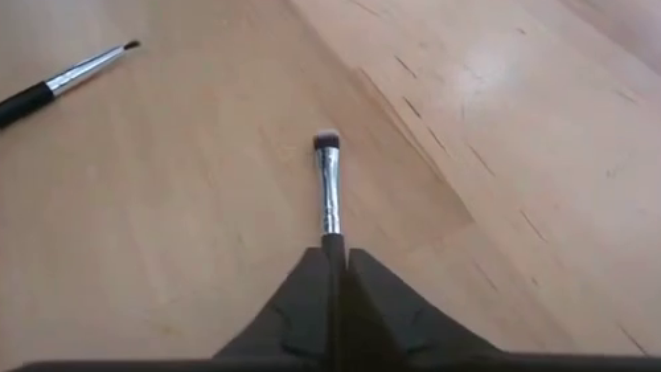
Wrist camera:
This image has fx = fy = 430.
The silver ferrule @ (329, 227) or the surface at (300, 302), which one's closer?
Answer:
The surface at (300, 302).
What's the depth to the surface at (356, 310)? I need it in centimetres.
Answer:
8.5 cm.
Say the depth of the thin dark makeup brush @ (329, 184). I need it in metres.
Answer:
0.122 m.
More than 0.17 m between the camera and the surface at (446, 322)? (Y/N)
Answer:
N.
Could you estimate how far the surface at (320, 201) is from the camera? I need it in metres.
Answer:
0.121 m.
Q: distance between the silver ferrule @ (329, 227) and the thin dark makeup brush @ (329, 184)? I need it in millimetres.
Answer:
13 mm.
